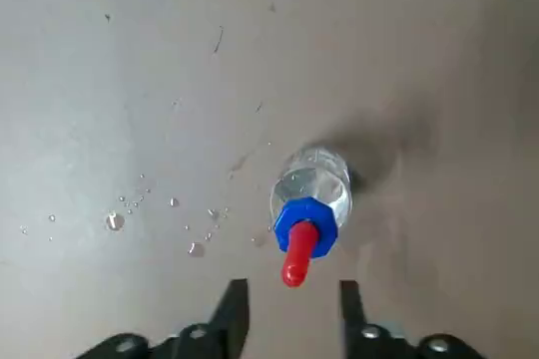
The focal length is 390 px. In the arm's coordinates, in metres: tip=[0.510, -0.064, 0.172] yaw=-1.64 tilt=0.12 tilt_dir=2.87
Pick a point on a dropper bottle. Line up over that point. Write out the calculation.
Dropper bottle: pixel (310, 202)
Where the gripper would land: (300, 261)
Error right in the image ≈ 0.004 m
Error up in the image ≈ 0.017 m
Image right, in the arm's axes = (cos(yaw), sin(yaw)) = (cos(-1.64), sin(-1.64)) = (-0.069, -0.998)
Image up, in the arm's axes = (-sin(yaw), cos(yaw)) = (0.998, -0.069)
Move = error right * image right + error up * image up = 0.004 * (-0.069, -0.998) + 0.017 * (0.998, -0.069) = (0.017, -0.005) m
New position = tip + move = (0.510, -0.064) + (0.017, -0.005) = (0.527, -0.069) m
Length of the move = sqrt(0.017^2 + (-0.005)^2) = 0.018 m
Lined up already (within 0.02 m)? 0.018 < 0.02, so yes
